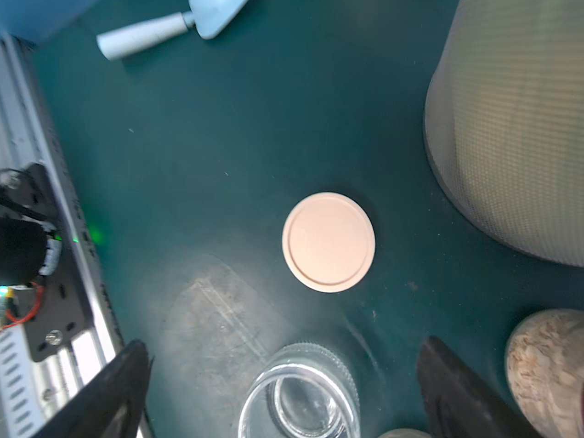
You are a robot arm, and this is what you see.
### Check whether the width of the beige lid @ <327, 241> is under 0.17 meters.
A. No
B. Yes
B

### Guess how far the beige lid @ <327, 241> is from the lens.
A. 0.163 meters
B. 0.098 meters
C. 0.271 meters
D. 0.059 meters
C

